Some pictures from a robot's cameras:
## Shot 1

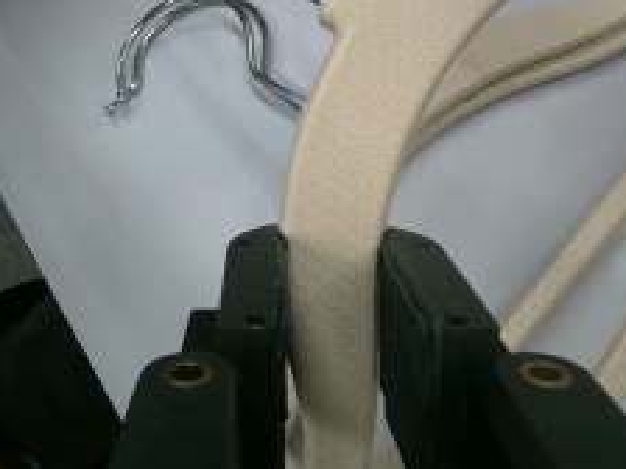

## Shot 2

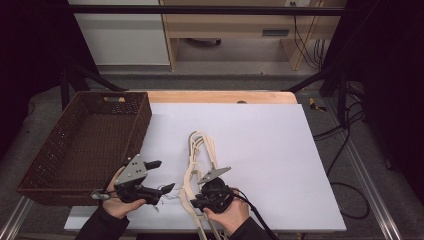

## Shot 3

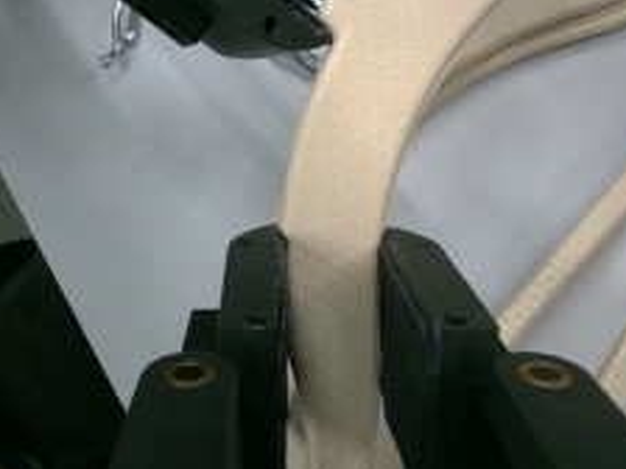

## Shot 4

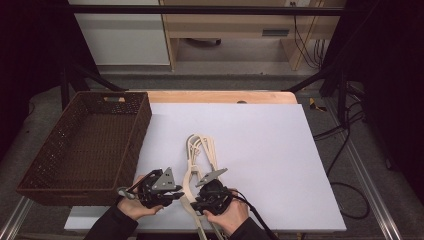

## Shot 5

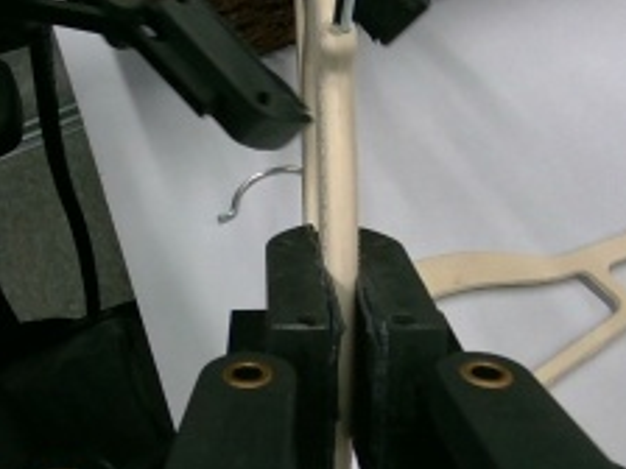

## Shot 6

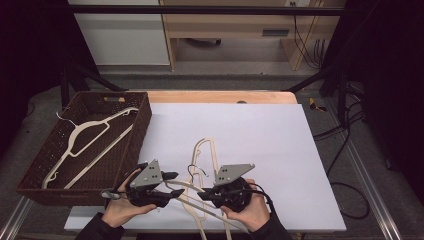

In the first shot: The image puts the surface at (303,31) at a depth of 18.9 cm.
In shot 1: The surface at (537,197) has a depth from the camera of 15.4 cm.
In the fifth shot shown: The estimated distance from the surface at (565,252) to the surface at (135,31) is 19.0 cm.
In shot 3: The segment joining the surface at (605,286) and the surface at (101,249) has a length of 12.6 cm.
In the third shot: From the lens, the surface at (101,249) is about 16.5 cm away.
